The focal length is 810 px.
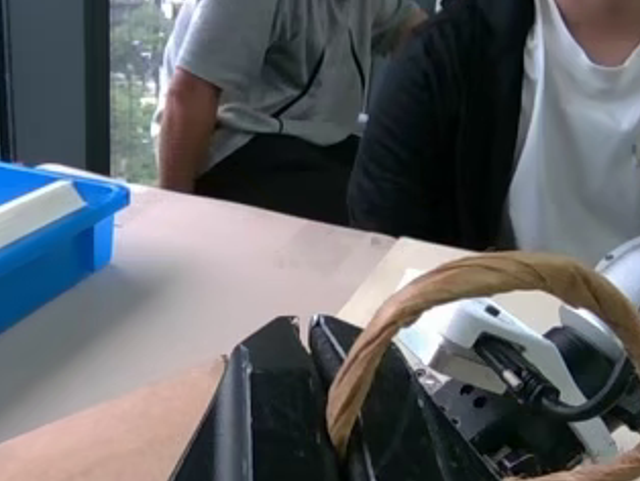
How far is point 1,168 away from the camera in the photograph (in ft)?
2.013

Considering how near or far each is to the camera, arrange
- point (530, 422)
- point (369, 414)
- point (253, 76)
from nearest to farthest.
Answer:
point (369, 414) < point (530, 422) < point (253, 76)

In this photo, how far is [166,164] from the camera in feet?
3.427

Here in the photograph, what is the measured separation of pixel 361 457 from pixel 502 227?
83.5cm

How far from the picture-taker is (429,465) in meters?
0.065

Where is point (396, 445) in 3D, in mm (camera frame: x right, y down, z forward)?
(6, 17, 67)

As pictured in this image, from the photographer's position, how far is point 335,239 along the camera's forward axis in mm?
799

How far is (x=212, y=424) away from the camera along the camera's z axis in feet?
0.231

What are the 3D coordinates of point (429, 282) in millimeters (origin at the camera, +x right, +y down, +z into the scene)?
(9, 4, 73)

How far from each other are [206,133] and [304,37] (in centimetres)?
17.7

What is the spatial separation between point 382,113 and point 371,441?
81.9cm

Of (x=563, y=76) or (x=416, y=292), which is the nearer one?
(x=416, y=292)

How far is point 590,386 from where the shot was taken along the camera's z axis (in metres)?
0.300

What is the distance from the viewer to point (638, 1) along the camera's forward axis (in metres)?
0.865

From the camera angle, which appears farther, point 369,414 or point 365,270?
point 365,270

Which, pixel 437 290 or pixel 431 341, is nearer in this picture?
pixel 437 290

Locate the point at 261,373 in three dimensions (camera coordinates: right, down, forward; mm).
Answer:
(-6, 13, 75)

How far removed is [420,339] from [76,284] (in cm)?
34.3

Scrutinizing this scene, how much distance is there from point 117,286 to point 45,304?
5.7cm

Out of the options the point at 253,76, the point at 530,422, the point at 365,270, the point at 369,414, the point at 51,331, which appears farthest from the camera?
the point at 253,76

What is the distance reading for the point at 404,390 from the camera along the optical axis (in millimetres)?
73

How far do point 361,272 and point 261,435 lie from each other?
2.183 feet

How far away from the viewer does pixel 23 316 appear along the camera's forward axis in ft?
1.668
